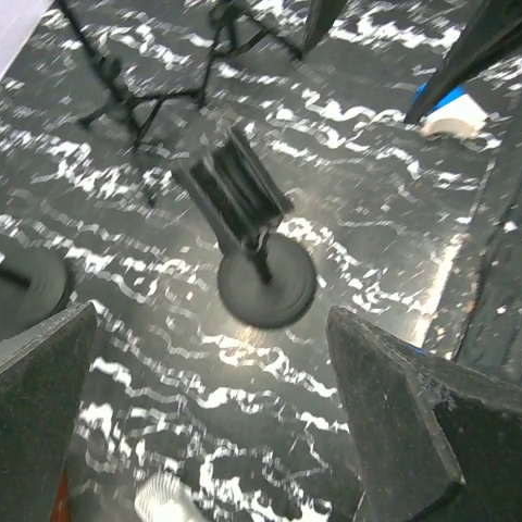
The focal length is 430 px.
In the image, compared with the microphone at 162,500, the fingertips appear higher.
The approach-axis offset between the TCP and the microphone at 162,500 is 0.6 cm.
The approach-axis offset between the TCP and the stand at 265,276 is 21.1 cm.
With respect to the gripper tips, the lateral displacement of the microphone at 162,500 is 5.0 cm left.
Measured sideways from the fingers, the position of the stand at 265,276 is 5.6 cm right.
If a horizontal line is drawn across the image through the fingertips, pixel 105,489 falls below it.
